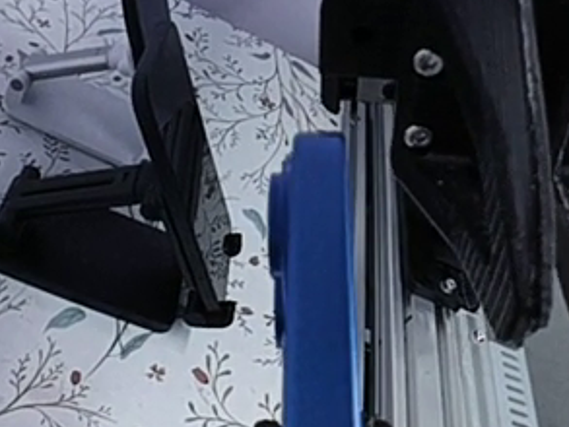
Please tell me the depth of point (263, 216) as seen from the camera.
around 18.6 inches
Compared with point (220, 43), is point (467, 88) closer to the camera? Write 1 for yes and 0 for no.
1
Figure out whether point (47, 313) or point (200, 33) is nearer the camera.
point (47, 313)
Point (457, 284) closer than 9 inches to the lens? Write 1 for yes and 0 for no.
0
What distance is there between point (105, 284) and point (467, 88)?
around 11.1 inches
I'd like to know the distance between point (47, 313) and point (263, 216).
around 7.2 inches
